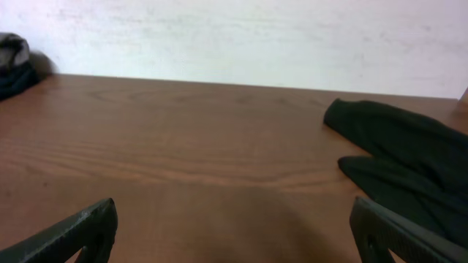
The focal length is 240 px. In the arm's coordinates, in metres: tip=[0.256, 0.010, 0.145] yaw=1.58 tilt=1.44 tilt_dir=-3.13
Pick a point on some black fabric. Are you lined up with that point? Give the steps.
Black fabric: at (413, 175)
Spot straight below the gripper: below the image
Gap right in the image ≈ 0.261 m
Gap up in the image ≈ 0.191 m
Image right, in the arm's axes = (cos(yaw), sin(yaw)) = (cos(1.58), sin(1.58)) = (-0.009, 1.000)
Image up, in the arm's axes = (-sin(yaw), cos(yaw)) = (-1.000, -0.009)
Move = gap right × image right + gap up × image up = 0.261 × (-0.009, 1.000) + 0.191 × (-1.000, -0.009) = (-0.193, 0.259) m
New position = tip + move = (0.256, 0.010) + (-0.193, 0.259) = (0.063, 0.269) m
Distance to move = √((-0.193)² + 0.259²) = 0.323 m
Lined up (within 0.02 m)? 0.323 ≥ 0.02, so no
